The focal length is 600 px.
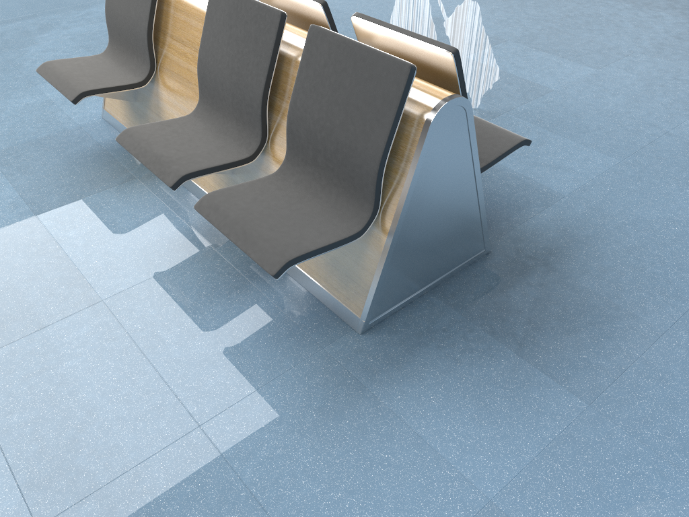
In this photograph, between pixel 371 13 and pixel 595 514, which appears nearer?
pixel 595 514

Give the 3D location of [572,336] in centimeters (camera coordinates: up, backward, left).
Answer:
(-28, -213, -82)

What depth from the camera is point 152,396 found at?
1.93 metres

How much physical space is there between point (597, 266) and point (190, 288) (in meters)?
1.64

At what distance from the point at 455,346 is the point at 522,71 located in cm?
257

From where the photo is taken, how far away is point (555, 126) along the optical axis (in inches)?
133

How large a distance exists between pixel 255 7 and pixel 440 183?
38.5 inches

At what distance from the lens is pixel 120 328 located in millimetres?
2169

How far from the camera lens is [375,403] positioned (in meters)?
1.91

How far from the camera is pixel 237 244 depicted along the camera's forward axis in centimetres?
193

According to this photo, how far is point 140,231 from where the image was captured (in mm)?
2619

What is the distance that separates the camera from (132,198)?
282 centimetres

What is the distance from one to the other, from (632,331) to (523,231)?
0.65m

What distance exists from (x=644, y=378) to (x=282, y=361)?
1.21m

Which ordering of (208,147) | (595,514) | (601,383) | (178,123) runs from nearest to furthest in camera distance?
(595,514), (601,383), (208,147), (178,123)

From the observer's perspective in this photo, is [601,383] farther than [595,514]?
Yes

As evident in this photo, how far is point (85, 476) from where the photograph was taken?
172cm

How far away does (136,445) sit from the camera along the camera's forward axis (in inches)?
70.5

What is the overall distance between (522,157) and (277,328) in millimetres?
1689

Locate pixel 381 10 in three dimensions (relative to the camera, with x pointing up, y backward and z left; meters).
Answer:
(2.07, -4.99, -0.31)

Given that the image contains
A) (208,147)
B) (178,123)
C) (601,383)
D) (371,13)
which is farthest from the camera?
(371,13)

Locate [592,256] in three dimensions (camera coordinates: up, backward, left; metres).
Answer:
(0.01, -2.48, -1.03)
